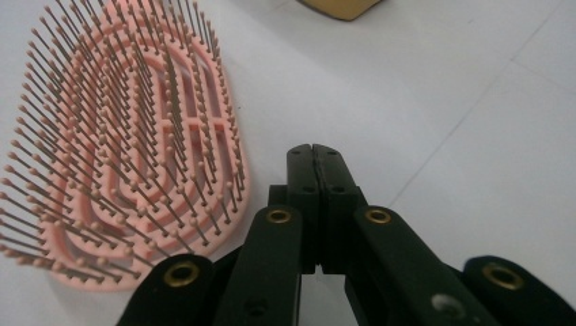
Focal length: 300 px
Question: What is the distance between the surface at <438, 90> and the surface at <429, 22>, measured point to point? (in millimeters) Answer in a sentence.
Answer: The Euclidean distance from the surface at <438, 90> to the surface at <429, 22> measures 52 mm.

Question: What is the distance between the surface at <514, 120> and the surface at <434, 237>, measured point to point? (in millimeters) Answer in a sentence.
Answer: The Euclidean distance from the surface at <514, 120> to the surface at <434, 237> measures 76 mm.

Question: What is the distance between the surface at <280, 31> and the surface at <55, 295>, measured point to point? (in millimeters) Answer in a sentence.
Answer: The Euclidean distance from the surface at <280, 31> to the surface at <55, 295> measures 147 mm.

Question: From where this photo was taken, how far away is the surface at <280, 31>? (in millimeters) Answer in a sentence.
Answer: The depth of the surface at <280, 31> is 157 mm.

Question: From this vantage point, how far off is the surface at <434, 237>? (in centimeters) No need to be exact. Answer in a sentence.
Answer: Looking through the camera, the surface at <434, 237> is about 11 cm away.

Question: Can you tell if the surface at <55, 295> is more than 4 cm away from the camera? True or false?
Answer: True

